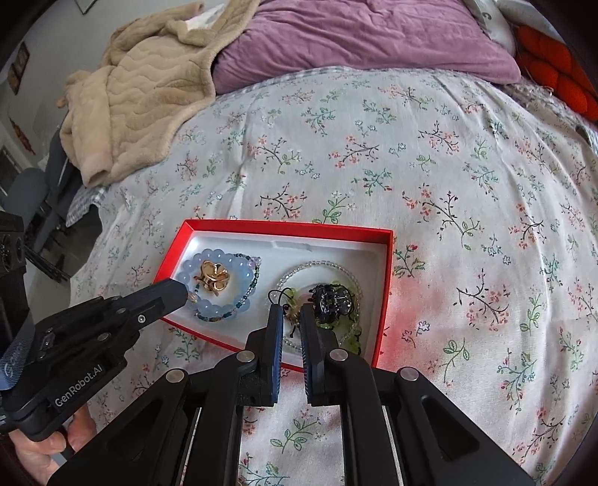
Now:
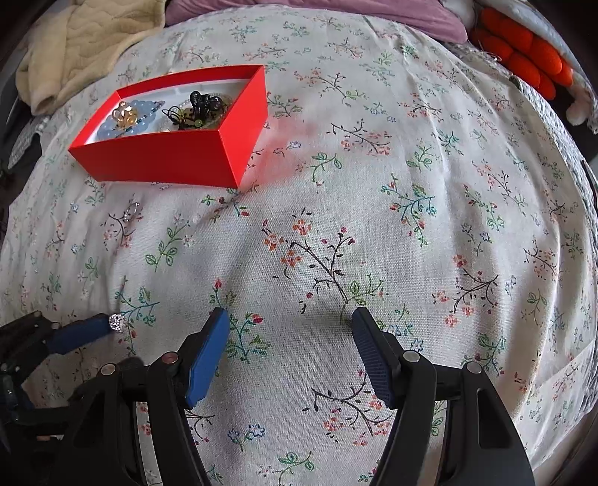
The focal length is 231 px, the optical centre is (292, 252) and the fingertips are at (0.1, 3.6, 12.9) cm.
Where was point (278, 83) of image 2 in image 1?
[387, 213]
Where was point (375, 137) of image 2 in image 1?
[496, 299]
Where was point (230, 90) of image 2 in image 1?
[348, 257]
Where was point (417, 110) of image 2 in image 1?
[526, 234]
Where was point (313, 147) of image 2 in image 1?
[442, 328]
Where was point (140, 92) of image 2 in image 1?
[221, 231]
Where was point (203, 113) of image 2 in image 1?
[333, 315]
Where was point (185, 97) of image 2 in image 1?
[288, 259]
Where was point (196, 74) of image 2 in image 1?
[299, 227]
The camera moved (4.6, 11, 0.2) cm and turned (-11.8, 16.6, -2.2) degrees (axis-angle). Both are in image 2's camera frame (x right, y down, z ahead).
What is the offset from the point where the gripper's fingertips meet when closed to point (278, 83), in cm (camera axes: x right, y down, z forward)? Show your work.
In image 1: (387, 213)
Lens distortion: too large to triangulate
Estimated depth ≈ 20.2 cm
Right of the camera ≈ -1.6 cm
Down from the camera ≈ -18.5 cm
Offset = (right, down, depth) - fingertips = (-1.6, -18.5, 20.2) - (0.1, 3.6, 12.9) = (-1.7, -22.1, 7.3) cm
Would the fingertips close on that exact spot? no
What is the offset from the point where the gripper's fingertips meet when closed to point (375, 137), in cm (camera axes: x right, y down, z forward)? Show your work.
In image 1: (496, 299)
Lens distortion: too large to triangulate
Estimated depth ≈ 17.1 cm
Right of the camera ≈ 7.1 cm
Down from the camera ≈ -9.9 cm
Offset = (right, down, depth) - fingertips = (7.1, -9.9, 17.1) - (0.1, 3.6, 12.9) = (7.0, -13.5, 4.2) cm
Would the fingertips close on that exact spot? no
